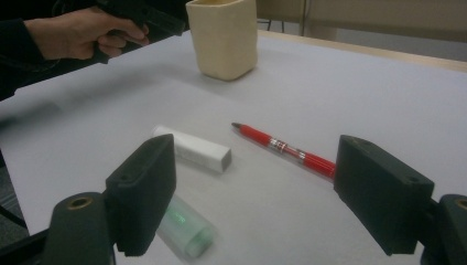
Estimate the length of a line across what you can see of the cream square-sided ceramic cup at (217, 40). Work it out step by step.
True size ≈ 9.9 cm
Edges: (193, 40), (257, 40)
Apparent size = 257 - 193 = 64 px
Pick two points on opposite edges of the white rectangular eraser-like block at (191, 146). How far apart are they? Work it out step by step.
True size ≈ 2.8 cm
Edges: (187, 161), (195, 135)
Apparent size = √((195 - 187)² + (161 - 135)²) = 27 px
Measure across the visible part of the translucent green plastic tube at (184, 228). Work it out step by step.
True size ≈ 3.3 cm
Edges: (169, 247), (198, 213)
Apparent size = √((198 - 169)² + (247 - 213)²) = 45 px
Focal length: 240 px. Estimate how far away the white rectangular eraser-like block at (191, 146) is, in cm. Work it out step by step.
Distance = focal length · true size / apparent size = 240 · 2.8 / 27 = 24.9 cm
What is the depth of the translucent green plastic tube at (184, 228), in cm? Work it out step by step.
Distance = focal length · true size / apparent size = 240 · 3.3 / 45 = 17.6 cm
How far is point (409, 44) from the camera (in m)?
1.418
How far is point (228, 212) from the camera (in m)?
0.197
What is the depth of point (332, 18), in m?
1.597
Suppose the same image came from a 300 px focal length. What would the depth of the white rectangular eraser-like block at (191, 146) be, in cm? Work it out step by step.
Distance = focal length · true size / apparent size = 300 · 2.8 / 27 = 31.1 cm
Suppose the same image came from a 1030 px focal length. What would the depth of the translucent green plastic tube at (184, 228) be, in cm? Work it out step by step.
Distance = focal length · true size / apparent size = 1030 · 3.3 / 45 = 75.5 cm
